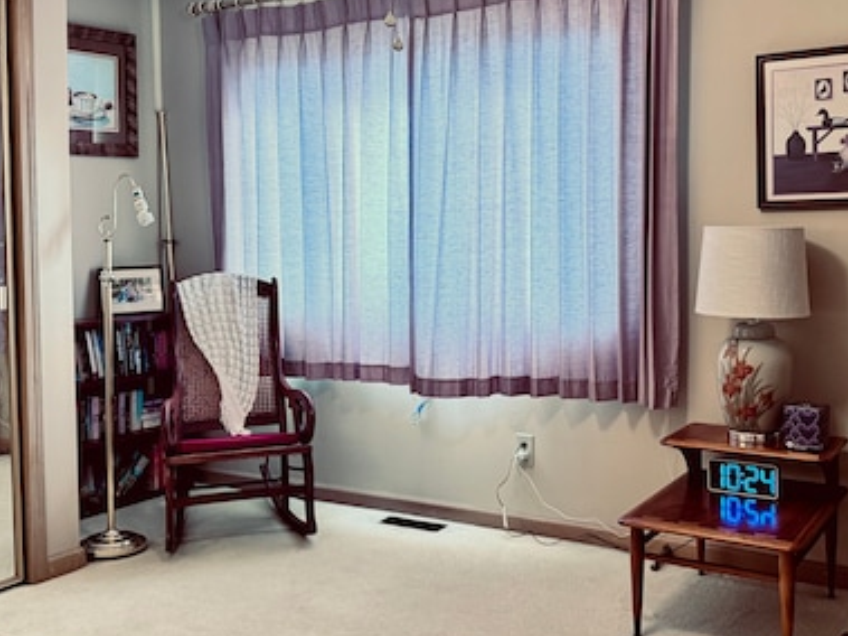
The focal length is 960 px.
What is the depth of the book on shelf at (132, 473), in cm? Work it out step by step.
Endpoints: (146, 454), (117, 496)
Real size ≈ 23.5 cm
Size in the image = √((146 - 117)² + (496 - 454)²) = 51 px
Distance from the camera = focal length × real size / size in the image = 960 × 23.5 / 51 = 442.4 cm
